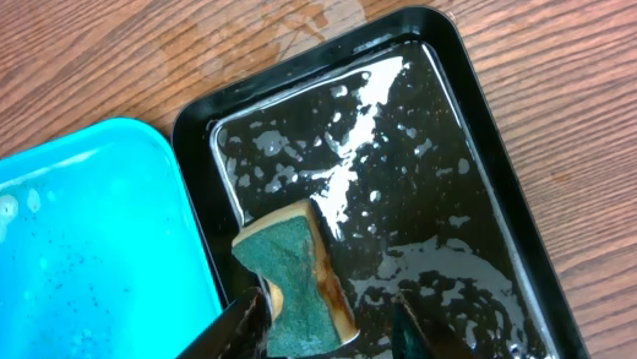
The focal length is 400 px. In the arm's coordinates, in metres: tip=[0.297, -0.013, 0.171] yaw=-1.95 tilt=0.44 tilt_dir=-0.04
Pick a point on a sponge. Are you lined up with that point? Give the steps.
Sponge: pixel (277, 245)
Going straight down, the gripper lands at: (368, 213)
Error right in the image: about -0.055 m
Error up in the image: about -0.018 m
Image right, in the arm's axes = (cos(yaw), sin(yaw)) = (cos(-1.95), sin(-1.95)) = (-0.370, -0.929)
Image up, in the arm's axes = (-sin(yaw), cos(yaw)) = (0.929, -0.370)
Move = error right * image right + error up * image up = -0.055 * (-0.370, -0.929) + (-0.018) * (0.929, -0.370) = (0.004, 0.058) m
Goal = tip + move = (0.297, -0.013) + (0.004, 0.058) = (0.301, 0.045) m
Distance to move = sqrt(0.004^2 + 0.058^2) = 0.058 m
Lined up (within 0.02 m)? 0.058 >= 0.02, so no
